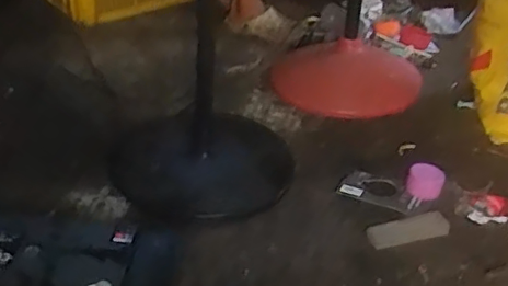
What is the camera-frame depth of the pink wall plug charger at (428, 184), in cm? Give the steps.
Opposite edges: (405, 182), (445, 182)
Physical size across the line of sight: about 8.3 cm
Apparent size = 445 - 405 = 40 px
Focal length: about 630 px
Distance = focal length * physical size / apparent size = 630 * 8.3 / 40 = 130.7 cm
